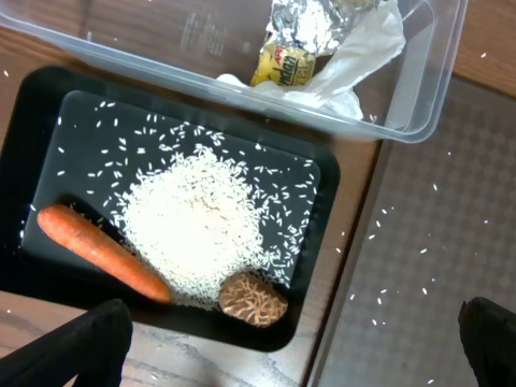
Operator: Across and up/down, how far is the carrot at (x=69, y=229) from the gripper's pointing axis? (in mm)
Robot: Move the gripper 195mm left and 86mm down.
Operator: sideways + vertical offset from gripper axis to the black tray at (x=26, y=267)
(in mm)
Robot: Go 248mm left and 128mm down.
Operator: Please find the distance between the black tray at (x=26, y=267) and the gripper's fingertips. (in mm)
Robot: Something like 334mm.
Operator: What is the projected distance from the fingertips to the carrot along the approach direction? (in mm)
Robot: Approximately 182mm.
